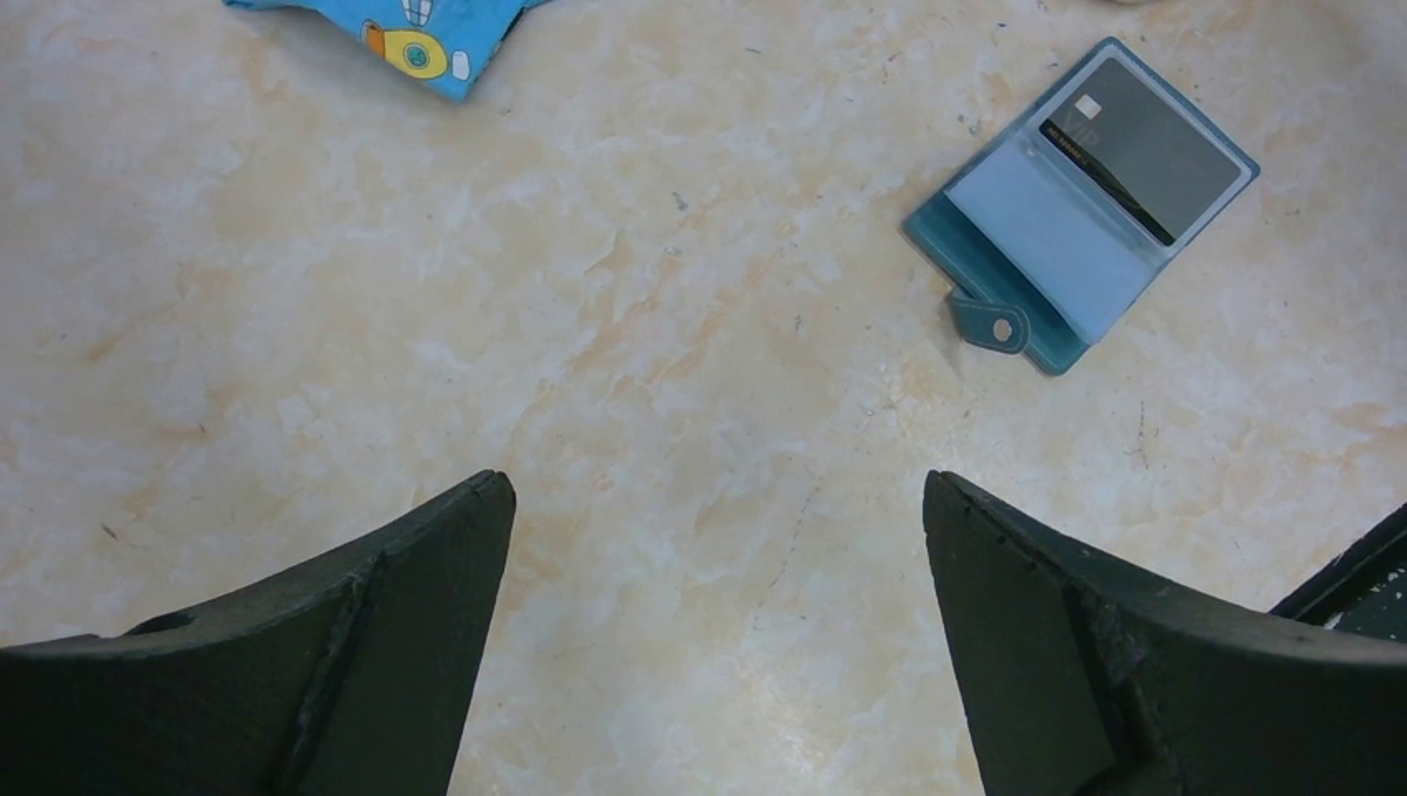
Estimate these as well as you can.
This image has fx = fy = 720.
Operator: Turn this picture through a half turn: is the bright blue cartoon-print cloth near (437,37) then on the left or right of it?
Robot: Right
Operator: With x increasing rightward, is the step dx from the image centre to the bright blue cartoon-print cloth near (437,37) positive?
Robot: No
